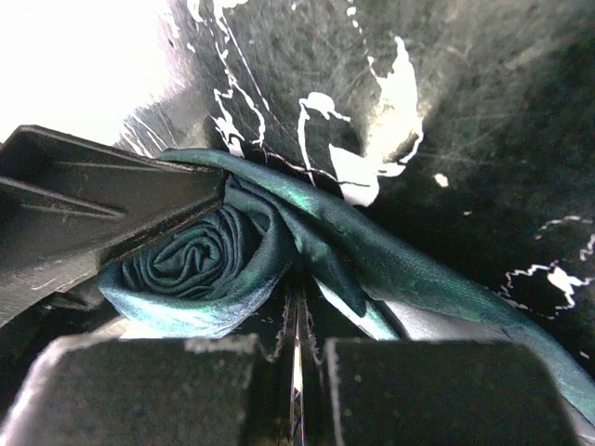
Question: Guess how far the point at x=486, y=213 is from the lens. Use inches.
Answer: 2.6 inches

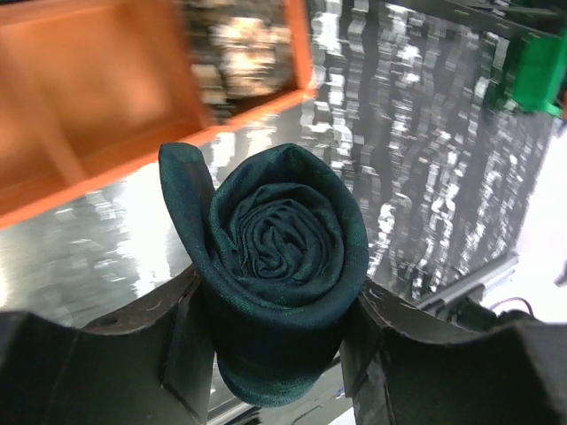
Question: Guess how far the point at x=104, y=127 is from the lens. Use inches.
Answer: 8.9 inches

